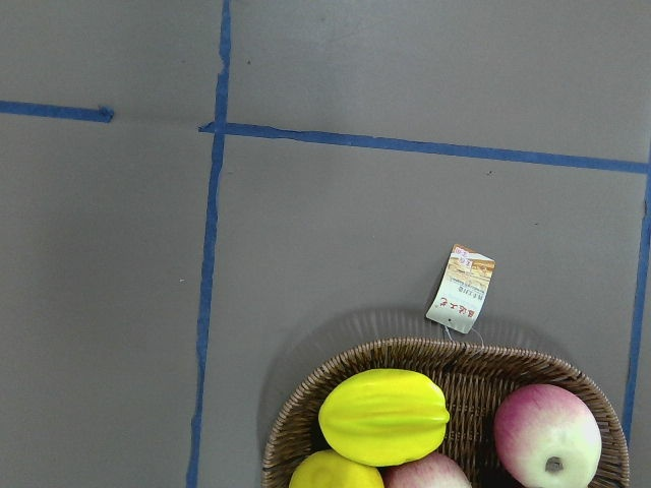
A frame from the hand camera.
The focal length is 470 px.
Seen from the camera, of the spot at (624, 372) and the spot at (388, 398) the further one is the spot at (624, 372).
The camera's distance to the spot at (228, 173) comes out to 40.5 cm.
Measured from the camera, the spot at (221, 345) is 41.0 cm away.
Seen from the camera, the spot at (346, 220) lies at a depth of 41.6 cm.
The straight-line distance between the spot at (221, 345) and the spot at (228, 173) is 15.0 cm.
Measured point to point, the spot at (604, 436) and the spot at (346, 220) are 29.5 cm apart.
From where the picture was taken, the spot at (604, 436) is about 41.0 cm away.
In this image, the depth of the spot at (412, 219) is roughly 42.1 cm.
